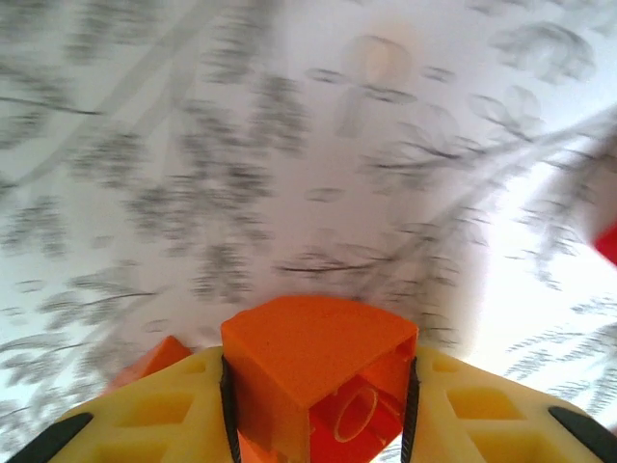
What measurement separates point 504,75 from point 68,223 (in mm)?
104

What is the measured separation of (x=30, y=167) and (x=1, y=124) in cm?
1.0

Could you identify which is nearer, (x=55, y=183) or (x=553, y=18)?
(x=553, y=18)

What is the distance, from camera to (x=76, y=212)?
0.09m

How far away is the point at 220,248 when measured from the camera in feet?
0.30

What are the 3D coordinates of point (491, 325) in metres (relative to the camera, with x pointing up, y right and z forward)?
(-0.023, 0.043, 0.090)

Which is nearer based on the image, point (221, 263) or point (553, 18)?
point (553, 18)

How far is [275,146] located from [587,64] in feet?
0.20

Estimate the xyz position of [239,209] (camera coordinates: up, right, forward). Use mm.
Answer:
(5, -17, 86)

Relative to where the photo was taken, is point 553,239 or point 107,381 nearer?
point 553,239

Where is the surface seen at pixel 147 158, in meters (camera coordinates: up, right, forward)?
(0.017, -0.037, 0.084)

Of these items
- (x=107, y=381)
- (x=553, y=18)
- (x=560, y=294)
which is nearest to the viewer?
(x=553, y=18)

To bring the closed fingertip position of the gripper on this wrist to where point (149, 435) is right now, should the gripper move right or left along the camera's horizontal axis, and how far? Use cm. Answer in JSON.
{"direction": "left", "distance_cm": 2.7}

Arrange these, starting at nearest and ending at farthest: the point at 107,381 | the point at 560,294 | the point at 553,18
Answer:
1. the point at 553,18
2. the point at 560,294
3. the point at 107,381

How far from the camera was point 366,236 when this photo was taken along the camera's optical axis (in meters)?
0.09

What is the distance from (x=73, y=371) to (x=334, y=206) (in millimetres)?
100

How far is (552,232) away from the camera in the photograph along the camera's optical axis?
0.08 meters

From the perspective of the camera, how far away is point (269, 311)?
8.8cm

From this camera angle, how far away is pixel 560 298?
85 mm

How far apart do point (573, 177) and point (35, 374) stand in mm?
159

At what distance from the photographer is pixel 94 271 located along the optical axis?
0.325 feet

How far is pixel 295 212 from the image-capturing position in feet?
0.28

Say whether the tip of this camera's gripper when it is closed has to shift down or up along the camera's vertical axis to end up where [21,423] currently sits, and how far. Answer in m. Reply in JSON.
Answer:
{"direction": "down", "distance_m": 0.033}

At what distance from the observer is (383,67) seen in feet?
0.23

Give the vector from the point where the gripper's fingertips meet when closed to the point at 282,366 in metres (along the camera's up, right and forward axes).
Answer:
(0.008, -0.007, -0.021)

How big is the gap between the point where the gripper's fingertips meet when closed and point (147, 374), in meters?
0.05
